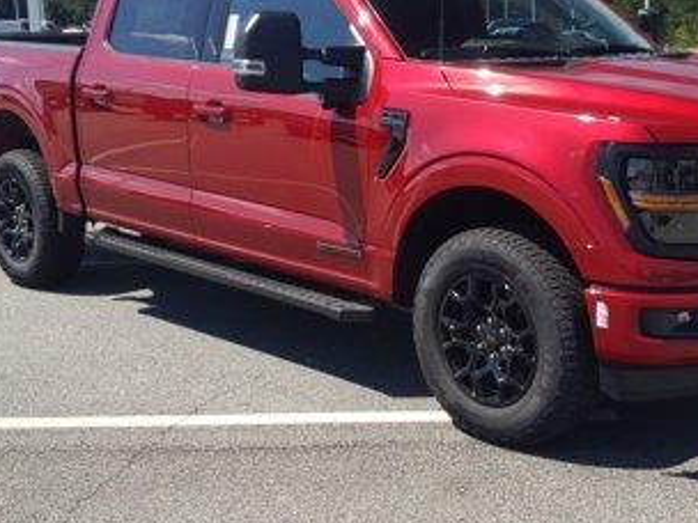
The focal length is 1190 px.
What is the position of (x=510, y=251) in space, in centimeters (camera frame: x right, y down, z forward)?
(60, -4, 440)

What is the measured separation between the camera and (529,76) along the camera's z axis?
448 cm

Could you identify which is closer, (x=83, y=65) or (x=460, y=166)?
(x=460, y=166)

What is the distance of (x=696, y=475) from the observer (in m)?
4.31

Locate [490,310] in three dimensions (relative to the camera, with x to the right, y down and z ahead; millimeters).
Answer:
(545, 190, 4590)

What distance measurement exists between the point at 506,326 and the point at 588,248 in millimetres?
528

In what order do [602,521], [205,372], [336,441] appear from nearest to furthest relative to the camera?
[602,521], [336,441], [205,372]

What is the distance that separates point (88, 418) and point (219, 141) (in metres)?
1.44

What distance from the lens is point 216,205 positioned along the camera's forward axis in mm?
5786

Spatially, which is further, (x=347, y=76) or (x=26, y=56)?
(x=26, y=56)

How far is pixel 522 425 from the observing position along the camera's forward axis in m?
4.45

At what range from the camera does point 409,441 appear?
473 centimetres

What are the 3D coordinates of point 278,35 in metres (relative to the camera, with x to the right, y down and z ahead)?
(-0.28, -0.91, 4.81)

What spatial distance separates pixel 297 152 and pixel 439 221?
0.77m

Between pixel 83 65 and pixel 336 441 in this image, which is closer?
pixel 336 441

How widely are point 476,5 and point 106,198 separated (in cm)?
242

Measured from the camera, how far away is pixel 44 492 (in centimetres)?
435

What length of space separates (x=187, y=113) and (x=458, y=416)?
2156mm

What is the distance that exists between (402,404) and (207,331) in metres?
1.66

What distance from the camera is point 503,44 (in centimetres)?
518

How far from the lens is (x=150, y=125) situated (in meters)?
6.16

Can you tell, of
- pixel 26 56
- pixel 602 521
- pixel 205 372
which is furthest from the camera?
pixel 26 56

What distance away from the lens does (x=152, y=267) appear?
831 cm
